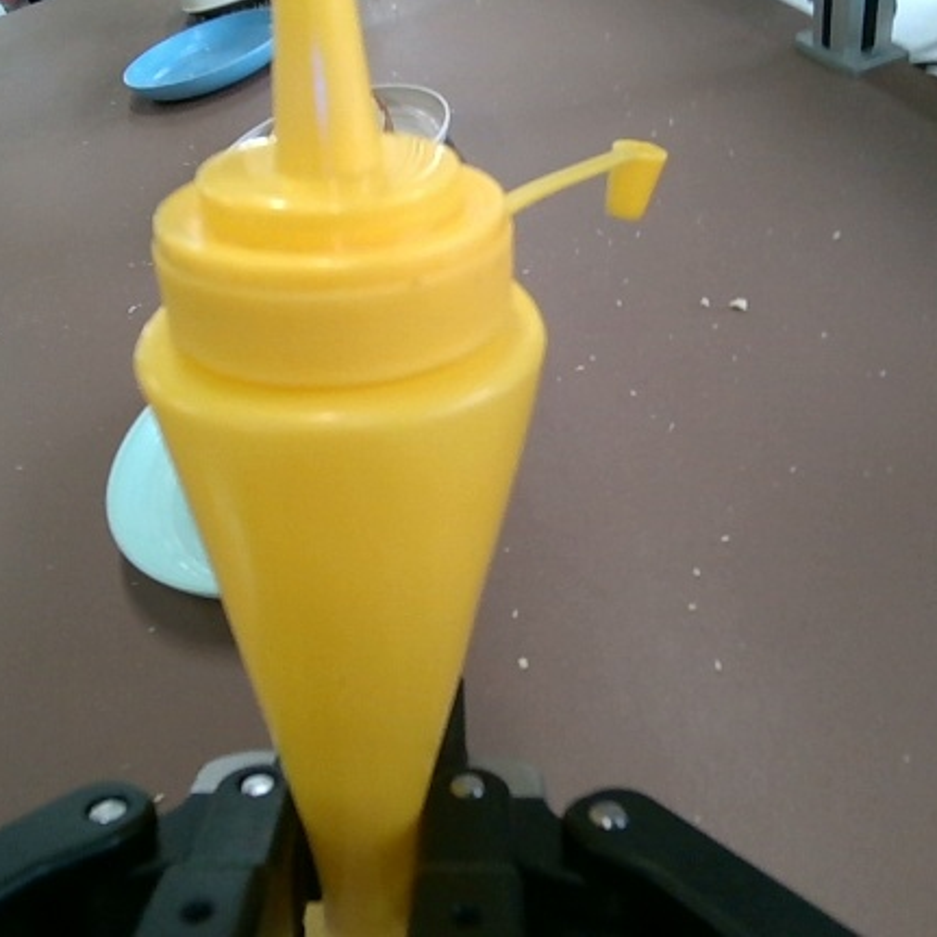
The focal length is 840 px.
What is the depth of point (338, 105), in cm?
7.9
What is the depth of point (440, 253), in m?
0.080
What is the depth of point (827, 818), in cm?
25.6
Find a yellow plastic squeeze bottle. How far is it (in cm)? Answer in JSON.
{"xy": [340, 351], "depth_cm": 7.9}
